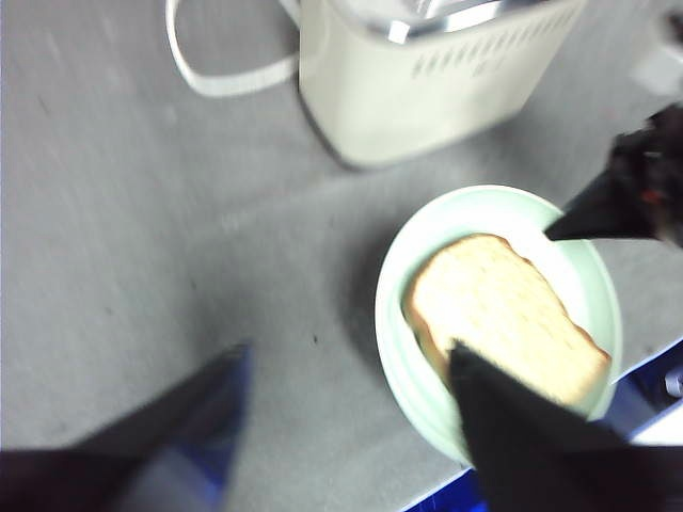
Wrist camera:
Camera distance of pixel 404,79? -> 39 cm from the camera.
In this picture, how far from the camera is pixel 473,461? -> 11 cm.
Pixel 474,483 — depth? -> Approximately 11 cm.
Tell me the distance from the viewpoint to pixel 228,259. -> Approximately 46 cm.
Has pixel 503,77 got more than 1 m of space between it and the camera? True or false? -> False
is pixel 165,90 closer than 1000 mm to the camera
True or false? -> True
